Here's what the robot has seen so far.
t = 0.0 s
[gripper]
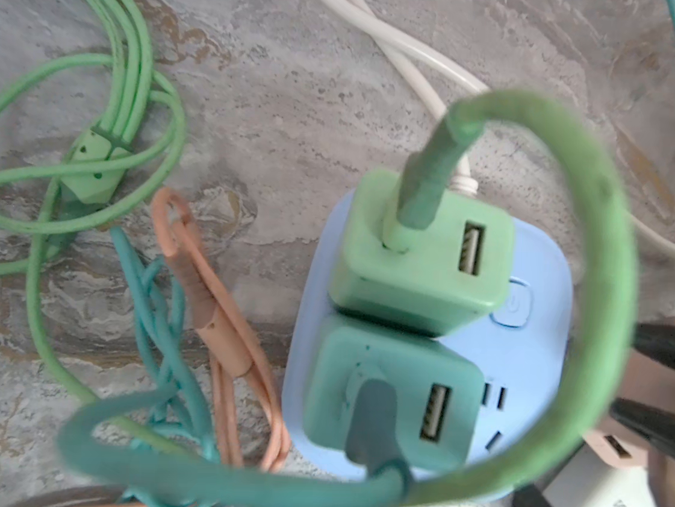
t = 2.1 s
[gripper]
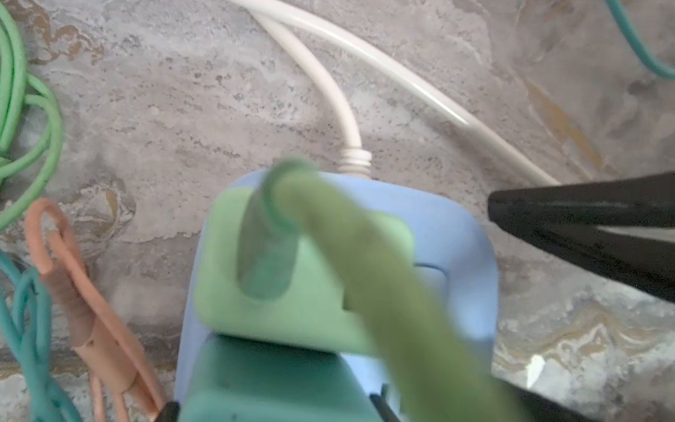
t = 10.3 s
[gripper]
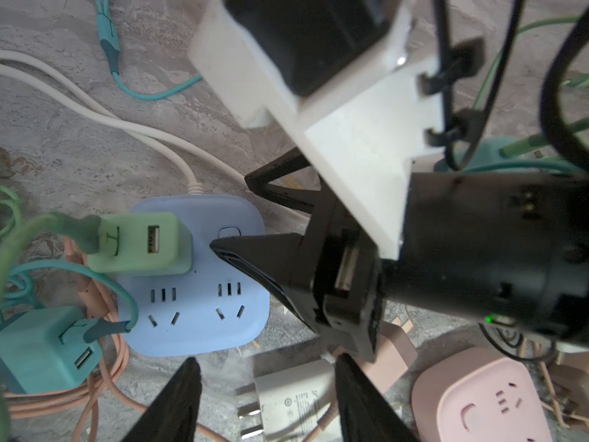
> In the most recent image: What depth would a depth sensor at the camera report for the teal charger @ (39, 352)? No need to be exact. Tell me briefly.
The teal charger @ (39, 352) is at a depth of 5 inches.
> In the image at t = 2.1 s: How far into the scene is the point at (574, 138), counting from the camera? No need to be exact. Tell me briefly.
The point at (574, 138) sits 7 inches from the camera.
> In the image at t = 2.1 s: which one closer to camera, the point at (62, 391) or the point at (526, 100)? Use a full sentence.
In the comparison between the point at (62, 391) and the point at (526, 100), the closer to the camera is the point at (62, 391).
